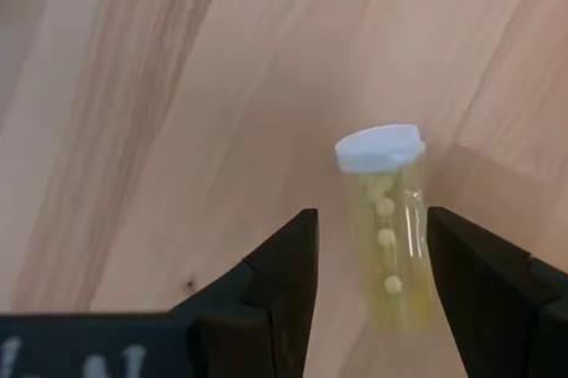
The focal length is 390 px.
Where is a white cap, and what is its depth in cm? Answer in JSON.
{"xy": [378, 146], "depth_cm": 13.1}
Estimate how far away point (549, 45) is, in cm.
13.5
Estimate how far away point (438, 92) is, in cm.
13.4
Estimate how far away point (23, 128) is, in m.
0.124
